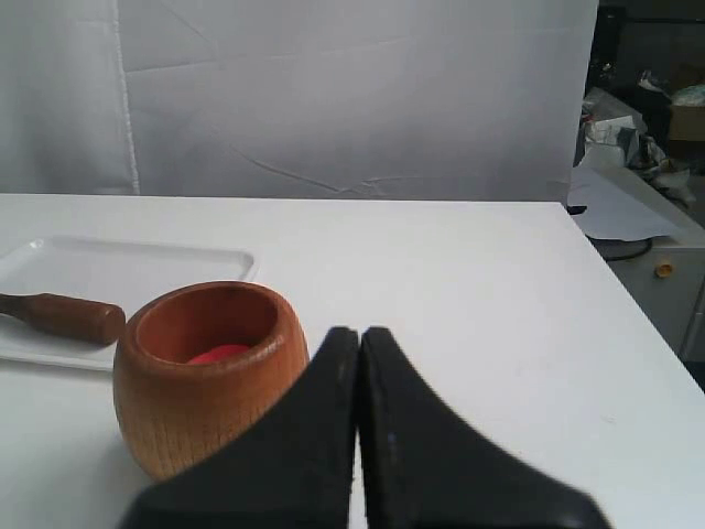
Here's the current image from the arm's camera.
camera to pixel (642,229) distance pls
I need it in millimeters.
approximately 910 mm
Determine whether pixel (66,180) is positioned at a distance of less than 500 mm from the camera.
no
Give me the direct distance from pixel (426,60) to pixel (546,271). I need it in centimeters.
approximately 32.4 cm
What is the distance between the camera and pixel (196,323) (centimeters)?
approximately 31.8 cm
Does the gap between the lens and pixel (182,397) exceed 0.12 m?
yes
